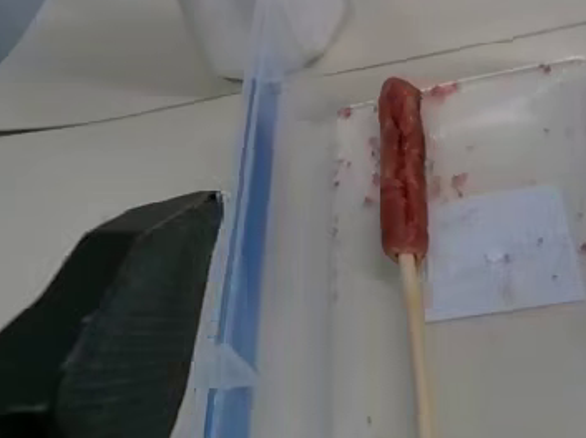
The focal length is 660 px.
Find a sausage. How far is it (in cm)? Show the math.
Pixel: (404, 209)
Edge pixels: (381, 168), (424, 168)
Size in pixels = 424 - 381 = 43 px
Actual size ≈ 1.7 cm
Distance = focal length × actual size / size in pixels = 660 × 1.7 / 43 = 26.1 cm
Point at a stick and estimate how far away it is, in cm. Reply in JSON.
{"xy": [409, 266], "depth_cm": 22.8}
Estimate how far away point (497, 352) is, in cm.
20.6
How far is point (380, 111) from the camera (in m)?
0.28
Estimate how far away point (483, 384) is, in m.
0.20
